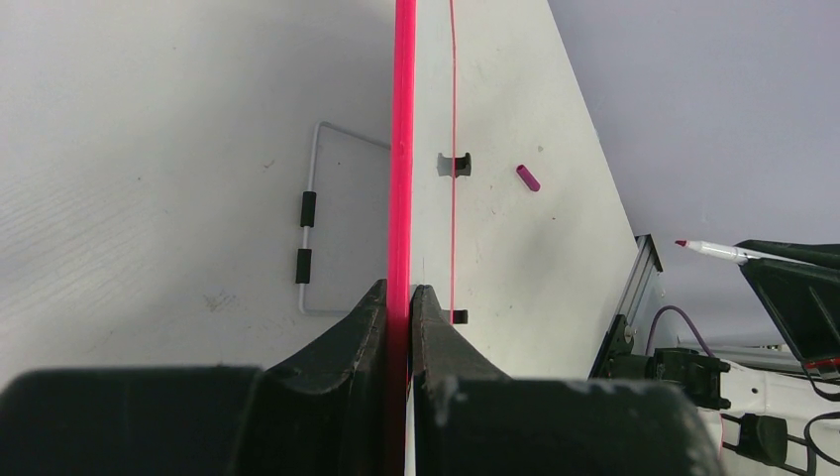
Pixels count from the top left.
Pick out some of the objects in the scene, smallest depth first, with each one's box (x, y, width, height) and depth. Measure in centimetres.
- black plastic clip: [437, 153, 35, 25], 44.1 cm
- magenta pen cap: [516, 165, 25, 27], 54.5 cm

